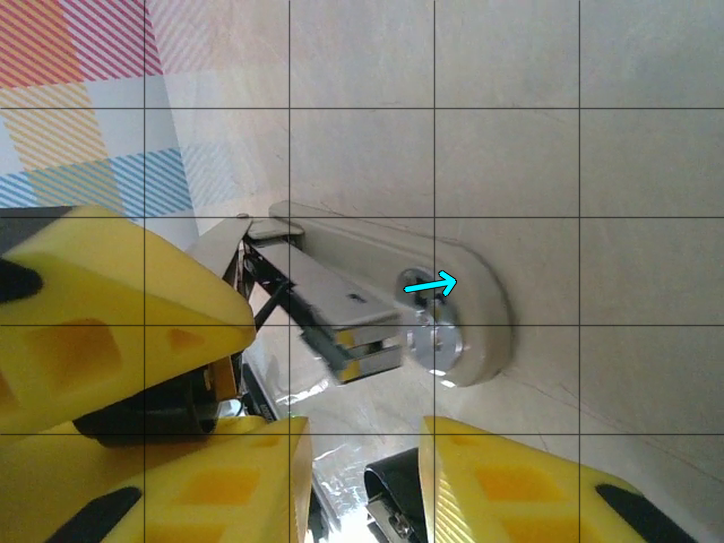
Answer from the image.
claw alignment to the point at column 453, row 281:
22 mm to the right, then 23 mm up.
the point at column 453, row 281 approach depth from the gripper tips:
29 mm.
